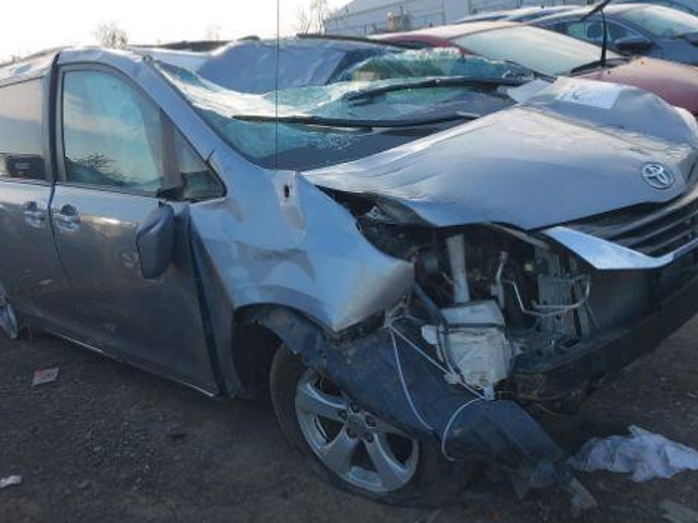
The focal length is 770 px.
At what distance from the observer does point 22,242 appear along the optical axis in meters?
4.34

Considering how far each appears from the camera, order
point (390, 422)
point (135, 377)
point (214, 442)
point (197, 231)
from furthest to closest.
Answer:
1. point (135, 377)
2. point (214, 442)
3. point (197, 231)
4. point (390, 422)

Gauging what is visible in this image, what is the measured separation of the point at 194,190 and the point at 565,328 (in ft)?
5.12

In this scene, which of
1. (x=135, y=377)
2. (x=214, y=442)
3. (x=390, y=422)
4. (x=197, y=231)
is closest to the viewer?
(x=390, y=422)

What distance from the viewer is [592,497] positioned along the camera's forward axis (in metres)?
2.72

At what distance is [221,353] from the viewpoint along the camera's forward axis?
3218 mm

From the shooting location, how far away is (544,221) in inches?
99.6

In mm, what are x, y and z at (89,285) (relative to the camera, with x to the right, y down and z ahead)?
(-1319, 121, 3857)

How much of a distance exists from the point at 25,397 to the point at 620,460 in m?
3.35

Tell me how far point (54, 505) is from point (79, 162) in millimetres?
1636

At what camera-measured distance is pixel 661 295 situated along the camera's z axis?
2.83 m

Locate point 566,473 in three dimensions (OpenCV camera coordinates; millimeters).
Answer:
(708, 690, 2521)

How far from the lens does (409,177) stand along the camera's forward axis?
2721 mm

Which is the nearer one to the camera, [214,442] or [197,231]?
[197,231]

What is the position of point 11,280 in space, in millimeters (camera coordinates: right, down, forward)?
(-2140, 122, 4785)

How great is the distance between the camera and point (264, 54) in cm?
417

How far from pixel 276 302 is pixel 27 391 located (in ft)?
8.32

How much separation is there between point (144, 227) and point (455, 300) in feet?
4.31

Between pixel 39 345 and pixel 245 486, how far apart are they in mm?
2800

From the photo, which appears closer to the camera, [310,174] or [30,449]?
[310,174]

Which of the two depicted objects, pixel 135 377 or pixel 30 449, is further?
pixel 135 377

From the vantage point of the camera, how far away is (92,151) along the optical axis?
3.71 meters

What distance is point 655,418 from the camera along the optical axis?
3346mm
